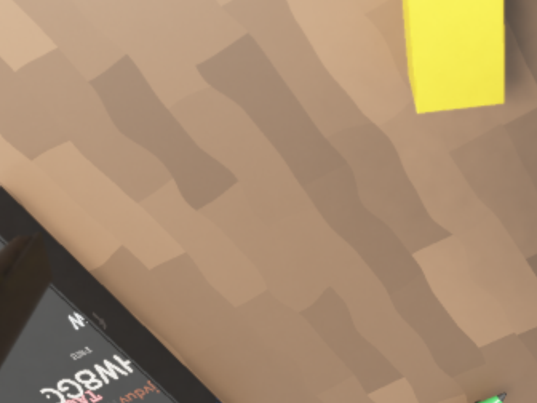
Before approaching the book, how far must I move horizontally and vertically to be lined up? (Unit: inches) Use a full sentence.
To point right at the book, I need to shift 5.3 inches to the left and 7.0 inches down.
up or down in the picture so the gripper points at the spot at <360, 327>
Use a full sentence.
To face the spot at <360, 327> head-on, the arm should shift in its camera frame down.
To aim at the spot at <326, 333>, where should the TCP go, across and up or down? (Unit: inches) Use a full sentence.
Getting the TCP in line with the spot at <326, 333> takes 0.5 inches to the left and 6.9 inches down.
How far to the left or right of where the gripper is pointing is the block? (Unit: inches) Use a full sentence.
The arm's lateral step to align the jaws with the block is 1.4 inches to the right.
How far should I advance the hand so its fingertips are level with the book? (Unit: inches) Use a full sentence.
The axial distance from the jaws to the book is 5.2 inches.
